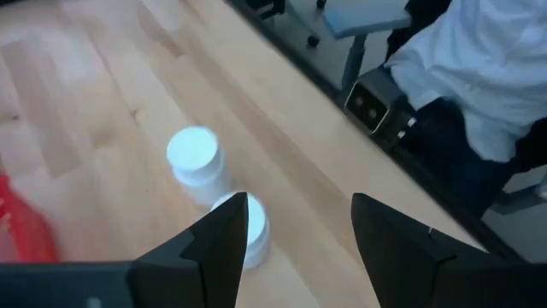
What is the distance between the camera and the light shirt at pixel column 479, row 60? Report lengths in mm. 539 mm.
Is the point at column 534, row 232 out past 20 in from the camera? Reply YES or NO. YES.
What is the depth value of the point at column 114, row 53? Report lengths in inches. 12.8 in.
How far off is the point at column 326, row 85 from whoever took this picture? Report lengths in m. 0.288 m.
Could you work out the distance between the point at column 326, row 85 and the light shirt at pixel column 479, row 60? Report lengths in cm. 44.5 cm.
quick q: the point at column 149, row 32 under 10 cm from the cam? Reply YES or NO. NO.
